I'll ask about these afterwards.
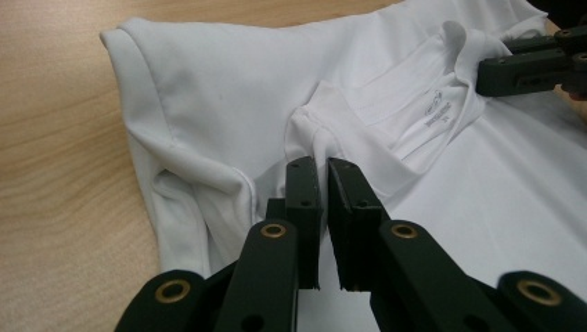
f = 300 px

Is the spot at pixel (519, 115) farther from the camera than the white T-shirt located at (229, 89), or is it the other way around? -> the spot at pixel (519, 115)
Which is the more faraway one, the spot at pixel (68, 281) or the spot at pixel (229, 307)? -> the spot at pixel (68, 281)
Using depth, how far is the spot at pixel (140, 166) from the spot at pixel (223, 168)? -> 2.3 centimeters
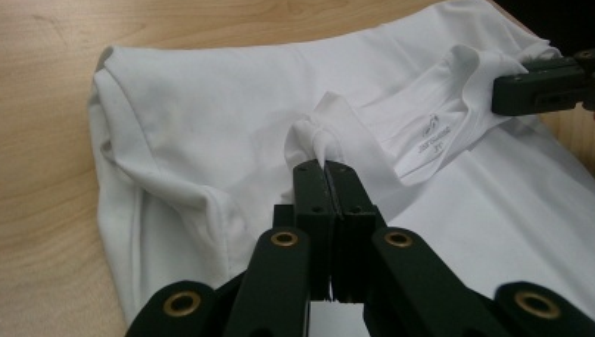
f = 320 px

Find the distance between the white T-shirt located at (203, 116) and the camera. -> 13.1 centimeters
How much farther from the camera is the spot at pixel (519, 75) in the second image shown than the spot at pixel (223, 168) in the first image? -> 10.2 centimeters
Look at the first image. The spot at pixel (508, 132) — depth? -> 18.4 centimeters
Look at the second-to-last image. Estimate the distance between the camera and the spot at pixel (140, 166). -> 8.4 centimeters
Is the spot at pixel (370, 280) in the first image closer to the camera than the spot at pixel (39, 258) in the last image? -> yes
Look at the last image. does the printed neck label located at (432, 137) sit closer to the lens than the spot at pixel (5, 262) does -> no
